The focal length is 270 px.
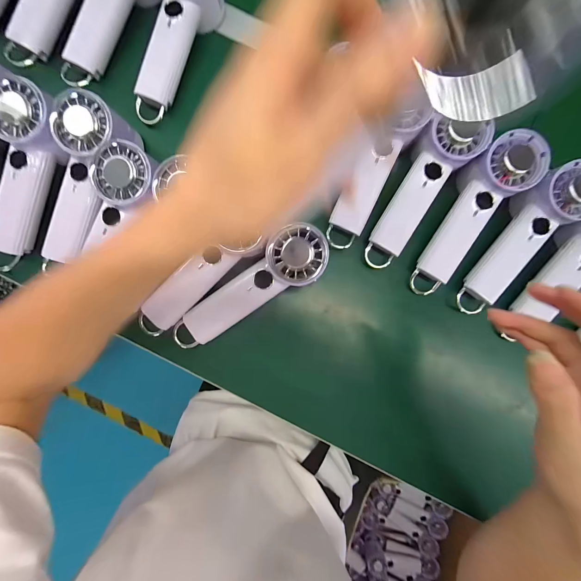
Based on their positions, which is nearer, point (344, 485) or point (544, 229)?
point (544, 229)

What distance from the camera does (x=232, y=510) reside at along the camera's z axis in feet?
0.822

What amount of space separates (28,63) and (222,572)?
1.873 ft

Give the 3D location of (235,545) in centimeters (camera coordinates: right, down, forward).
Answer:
(-4.6, 21.1, 22.3)

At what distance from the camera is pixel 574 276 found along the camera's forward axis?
305mm

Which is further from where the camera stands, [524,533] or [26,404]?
[524,533]

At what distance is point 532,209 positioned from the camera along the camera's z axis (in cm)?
30.2

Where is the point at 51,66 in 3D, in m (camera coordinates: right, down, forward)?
(-0.306, -0.286, 0.345)

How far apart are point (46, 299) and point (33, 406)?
11.7 centimetres

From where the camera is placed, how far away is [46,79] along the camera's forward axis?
0.348 meters

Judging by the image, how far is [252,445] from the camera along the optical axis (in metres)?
0.335

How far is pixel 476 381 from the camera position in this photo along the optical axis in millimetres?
337

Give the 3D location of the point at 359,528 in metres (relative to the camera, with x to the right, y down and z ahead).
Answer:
(0.251, 0.864, 0.979)

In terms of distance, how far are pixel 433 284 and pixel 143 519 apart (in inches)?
14.31

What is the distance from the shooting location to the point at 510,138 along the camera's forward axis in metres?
0.285

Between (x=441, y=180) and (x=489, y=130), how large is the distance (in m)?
0.062

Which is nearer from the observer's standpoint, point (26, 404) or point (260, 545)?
point (26, 404)

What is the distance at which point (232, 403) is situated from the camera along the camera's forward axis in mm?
422

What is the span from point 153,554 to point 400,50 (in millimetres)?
319

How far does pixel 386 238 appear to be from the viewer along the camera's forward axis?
12.29 inches

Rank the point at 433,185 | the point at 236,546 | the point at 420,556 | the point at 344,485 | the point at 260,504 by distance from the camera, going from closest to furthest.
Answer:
the point at 236,546
the point at 260,504
the point at 433,185
the point at 344,485
the point at 420,556

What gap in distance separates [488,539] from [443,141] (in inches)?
16.76

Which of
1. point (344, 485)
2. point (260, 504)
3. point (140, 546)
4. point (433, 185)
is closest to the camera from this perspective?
point (140, 546)
